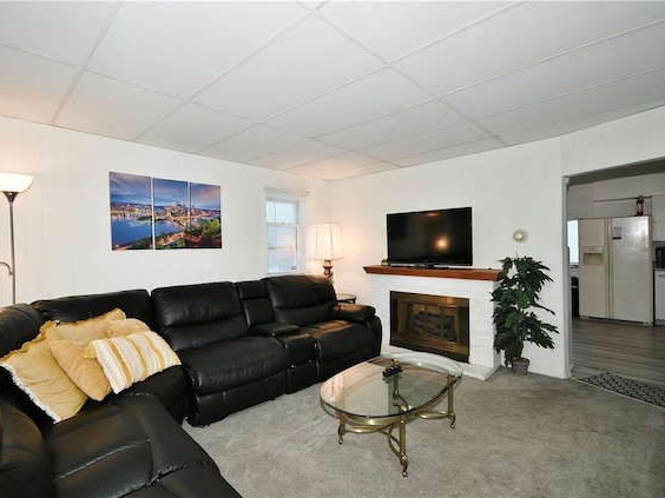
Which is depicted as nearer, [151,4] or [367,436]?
[151,4]

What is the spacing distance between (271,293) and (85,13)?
2879 millimetres

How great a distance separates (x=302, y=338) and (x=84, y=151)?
2622 mm

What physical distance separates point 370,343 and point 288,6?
124 inches

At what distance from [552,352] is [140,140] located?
4613mm

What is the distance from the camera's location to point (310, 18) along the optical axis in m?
1.60

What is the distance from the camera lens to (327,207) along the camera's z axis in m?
5.43

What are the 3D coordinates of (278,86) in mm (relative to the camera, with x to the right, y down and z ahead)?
(-357, -1077, 2252)

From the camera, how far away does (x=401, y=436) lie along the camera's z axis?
2052 mm

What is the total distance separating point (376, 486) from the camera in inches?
74.5

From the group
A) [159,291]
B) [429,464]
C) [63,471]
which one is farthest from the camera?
[159,291]

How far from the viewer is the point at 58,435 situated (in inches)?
61.7

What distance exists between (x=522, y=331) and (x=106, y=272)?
4094mm

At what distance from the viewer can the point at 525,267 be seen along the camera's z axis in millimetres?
3459

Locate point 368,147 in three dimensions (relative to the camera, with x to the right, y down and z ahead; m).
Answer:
(0.38, -1.09, 3.69)

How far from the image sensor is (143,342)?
7.71 ft

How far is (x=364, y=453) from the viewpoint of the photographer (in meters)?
2.19

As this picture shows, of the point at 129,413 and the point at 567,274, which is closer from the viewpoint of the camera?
the point at 129,413

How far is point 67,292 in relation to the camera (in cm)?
295

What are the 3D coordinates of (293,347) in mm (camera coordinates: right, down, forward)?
(-357, 888, 3052)

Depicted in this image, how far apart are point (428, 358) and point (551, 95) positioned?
7.46 feet

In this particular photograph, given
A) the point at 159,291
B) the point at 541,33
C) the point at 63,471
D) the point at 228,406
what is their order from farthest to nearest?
the point at 159,291, the point at 228,406, the point at 541,33, the point at 63,471

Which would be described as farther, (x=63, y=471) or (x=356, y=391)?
(x=356, y=391)
